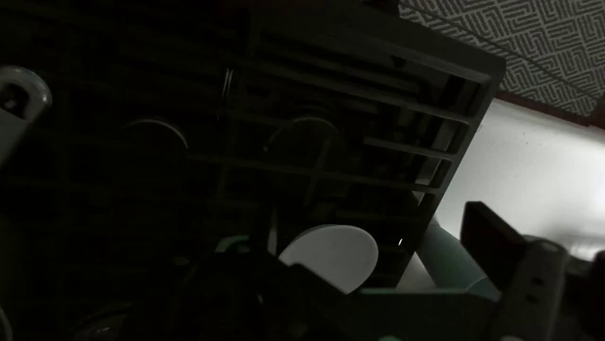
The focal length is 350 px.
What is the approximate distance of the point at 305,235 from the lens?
1.297ft

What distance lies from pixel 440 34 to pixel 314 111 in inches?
6.27

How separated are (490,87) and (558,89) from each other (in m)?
1.717

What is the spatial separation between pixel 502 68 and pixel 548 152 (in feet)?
0.715

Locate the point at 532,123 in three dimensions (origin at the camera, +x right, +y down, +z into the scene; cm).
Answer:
(33.4, -7.2, 50.7)

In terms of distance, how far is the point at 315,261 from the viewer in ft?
1.404

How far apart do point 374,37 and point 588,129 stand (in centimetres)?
45.2

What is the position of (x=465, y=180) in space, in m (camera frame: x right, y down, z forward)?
(0.243, 0.012, 0.524)

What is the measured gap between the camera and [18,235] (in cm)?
36.1

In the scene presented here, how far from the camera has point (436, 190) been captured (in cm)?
46.8

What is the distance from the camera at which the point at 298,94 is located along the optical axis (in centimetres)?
40.8

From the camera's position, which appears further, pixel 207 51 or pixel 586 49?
pixel 586 49

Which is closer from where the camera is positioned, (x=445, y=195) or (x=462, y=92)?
(x=462, y=92)

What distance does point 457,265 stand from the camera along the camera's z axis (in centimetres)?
45.7

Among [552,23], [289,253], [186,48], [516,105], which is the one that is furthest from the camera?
[552,23]

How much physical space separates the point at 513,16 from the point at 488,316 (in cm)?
179.4

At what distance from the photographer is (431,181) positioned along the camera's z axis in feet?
1.558

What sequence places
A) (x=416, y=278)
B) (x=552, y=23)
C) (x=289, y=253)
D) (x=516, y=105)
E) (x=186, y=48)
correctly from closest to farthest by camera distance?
(x=186, y=48) → (x=289, y=253) → (x=516, y=105) → (x=416, y=278) → (x=552, y=23)

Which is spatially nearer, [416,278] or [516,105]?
[516,105]

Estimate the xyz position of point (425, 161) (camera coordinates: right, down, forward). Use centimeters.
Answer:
(16.3, -1.5, 46.8)

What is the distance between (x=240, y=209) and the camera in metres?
0.401

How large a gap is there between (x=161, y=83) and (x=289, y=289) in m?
0.303

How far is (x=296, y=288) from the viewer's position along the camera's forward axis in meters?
0.089
